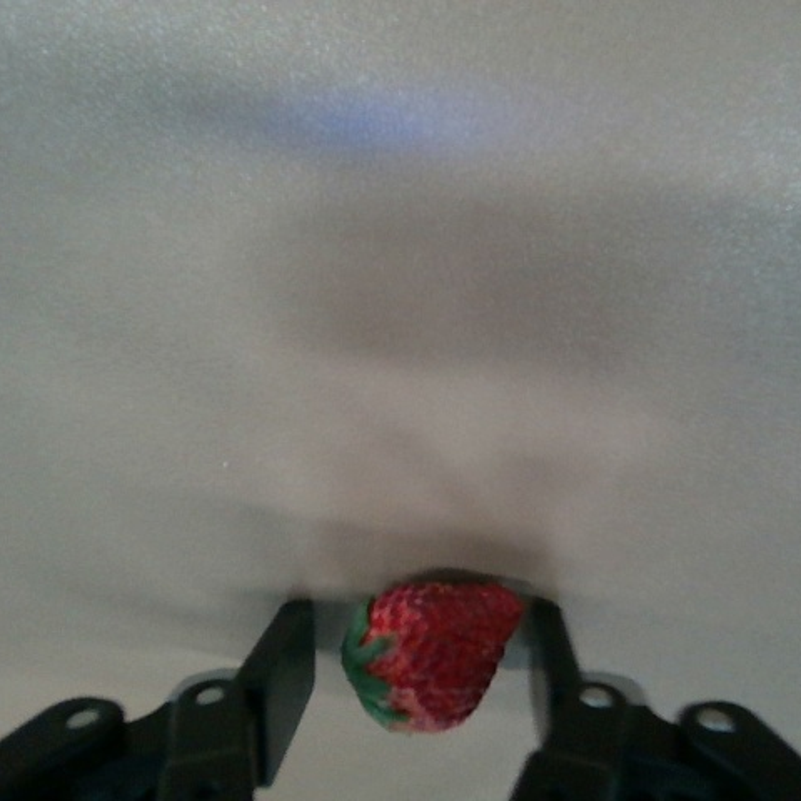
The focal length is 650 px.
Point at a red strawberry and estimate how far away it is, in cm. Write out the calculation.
Pixel: (423, 646)
Opposite edges: (386, 726), (453, 583)
Apparent size = √((453 - 386)² + (726 - 583)²) = 158 px
Real size ≈ 3.1 cm
Distance = focal length · real size / apparent size = 650 · 3.1 / 158 = 12.8 cm
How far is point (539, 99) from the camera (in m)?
0.114
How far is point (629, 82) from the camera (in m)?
0.113
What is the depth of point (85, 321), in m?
0.127
